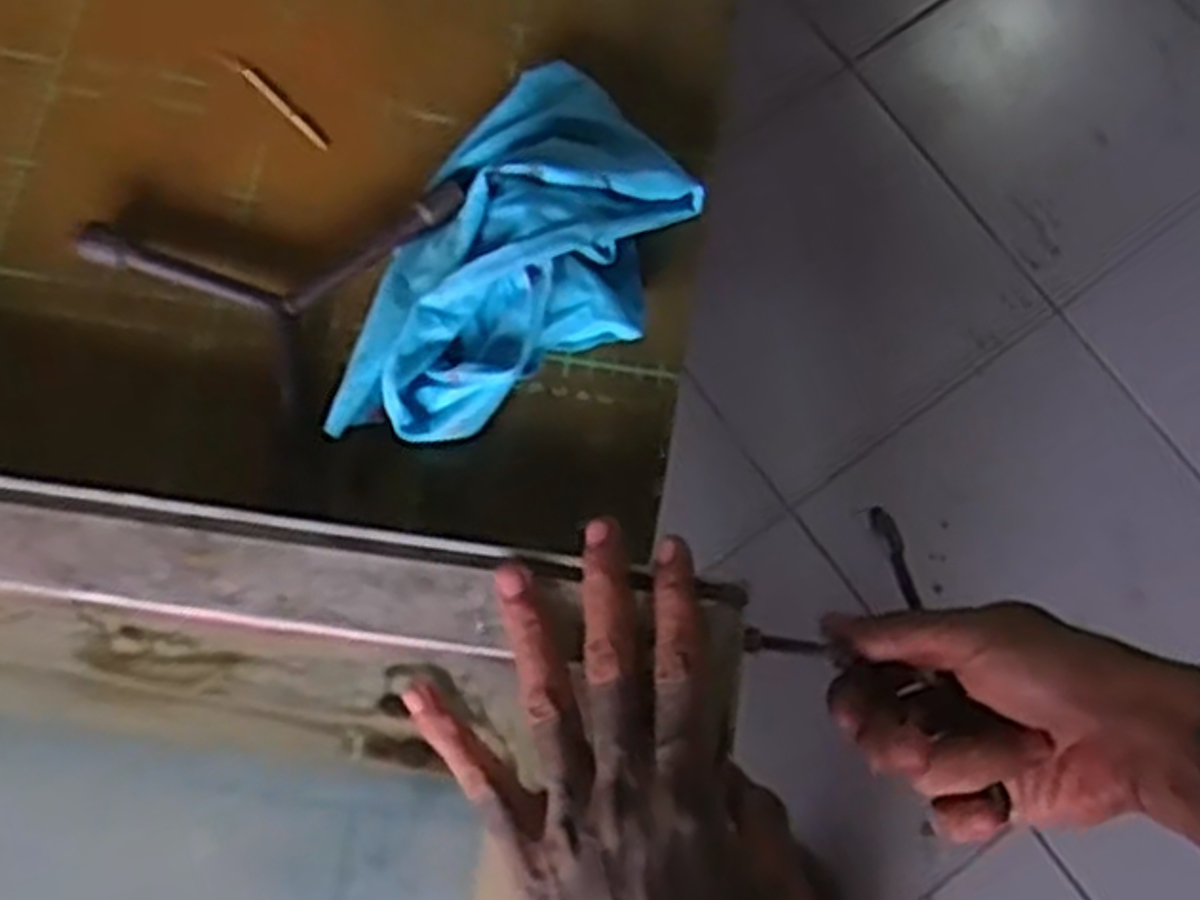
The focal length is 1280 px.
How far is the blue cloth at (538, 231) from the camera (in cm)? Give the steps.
Edge pixels: (596, 83), (403, 443)
Actual size ~ 17.0 cm
Size in pixels = sqrt((596 - 403)**2 + (443 - 83)**2) = 408 px
Depth = focal length * actual size / size in pixels = 1280 * 17.0 / 408 = 53.3 cm
